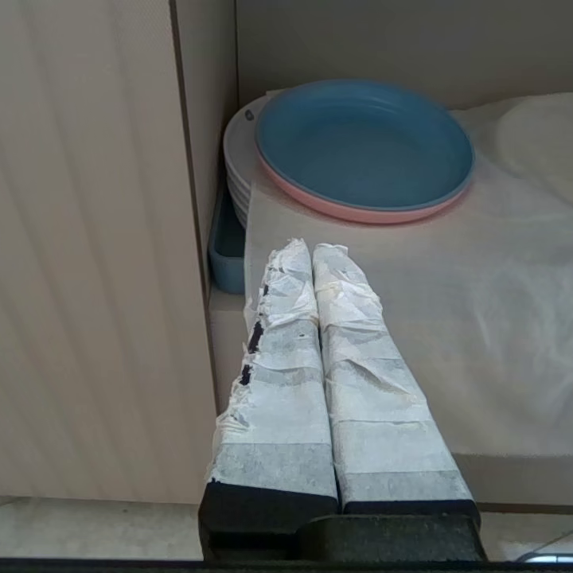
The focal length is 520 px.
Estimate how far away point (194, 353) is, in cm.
42.4
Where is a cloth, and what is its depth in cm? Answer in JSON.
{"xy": [514, 335], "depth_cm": 42.0}
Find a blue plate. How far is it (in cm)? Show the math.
Pixel: (366, 147)
Edge pixels: (256, 127), (473, 163)
Apparent span = sqrt((473 - 256)^2 + (163 - 127)^2) = 220 px
Real span: about 18.8 cm
Depth = focal length * real span / apparent span = 520 * 18.8 / 220 = 44.4 cm
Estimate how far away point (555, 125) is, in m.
0.517
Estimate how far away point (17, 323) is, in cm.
40.8
